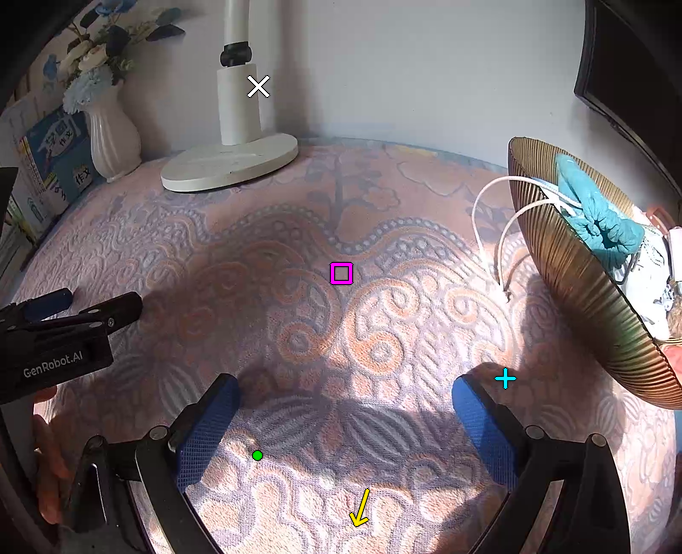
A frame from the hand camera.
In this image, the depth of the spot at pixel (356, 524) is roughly 3.1 inches.
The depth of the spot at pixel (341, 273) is 6.0 inches.
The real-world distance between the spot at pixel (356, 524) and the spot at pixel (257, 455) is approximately 2.1 inches.
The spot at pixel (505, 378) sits 4.6 inches from the camera.
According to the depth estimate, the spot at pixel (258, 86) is 9.8 inches from the camera.
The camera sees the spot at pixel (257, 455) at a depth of 3.7 inches.
